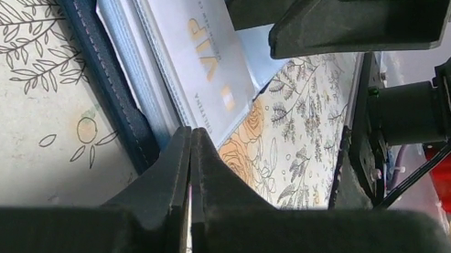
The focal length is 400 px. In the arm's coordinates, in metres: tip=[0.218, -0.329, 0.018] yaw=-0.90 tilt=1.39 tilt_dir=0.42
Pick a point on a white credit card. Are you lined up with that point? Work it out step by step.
White credit card: at (197, 44)
Going straight down, the gripper lands at: (168, 138)
Error right in the image ≈ -0.001 m
Error up in the image ≈ 0.037 m
Image right, in the arm's axes = (cos(yaw), sin(yaw)) = (cos(-0.90), sin(-0.90)) = (0.622, -0.783)
Image up, in the arm's axes = (-sin(yaw), cos(yaw)) = (0.783, 0.622)
Move = error right × image right + error up × image up = -0.001 × (0.622, -0.783) + 0.037 × (0.783, 0.622) = (0.028, 0.024) m
Target = tip + move = (0.218, -0.329) + (0.028, 0.024) = (0.246, -0.305) m
Distance to move = √(0.028² + 0.024²) = 0.037 m
Lined up (within 0.02 m)? 0.037 ≥ 0.02, so no
